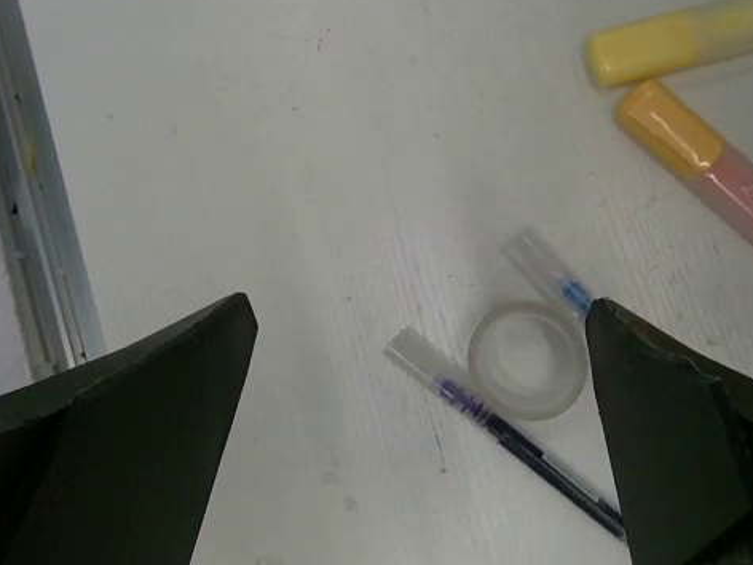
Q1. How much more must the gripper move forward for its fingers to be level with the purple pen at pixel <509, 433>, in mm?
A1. That'd be 28 millimeters.

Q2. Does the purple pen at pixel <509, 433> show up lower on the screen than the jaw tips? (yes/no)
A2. Yes.

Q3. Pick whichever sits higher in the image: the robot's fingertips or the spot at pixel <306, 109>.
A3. The spot at pixel <306, 109> is higher in the image.

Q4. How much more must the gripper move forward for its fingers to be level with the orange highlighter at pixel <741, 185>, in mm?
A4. That'd be 96 millimeters.

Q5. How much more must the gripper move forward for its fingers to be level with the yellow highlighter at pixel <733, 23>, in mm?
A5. That'd be 148 millimeters.

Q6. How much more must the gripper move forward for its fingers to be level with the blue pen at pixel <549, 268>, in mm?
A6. That'd be 86 millimeters.

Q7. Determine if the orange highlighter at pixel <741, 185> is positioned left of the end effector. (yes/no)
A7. No.

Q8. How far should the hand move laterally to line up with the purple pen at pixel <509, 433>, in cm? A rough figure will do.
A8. From here, 3 centimeters to the right.

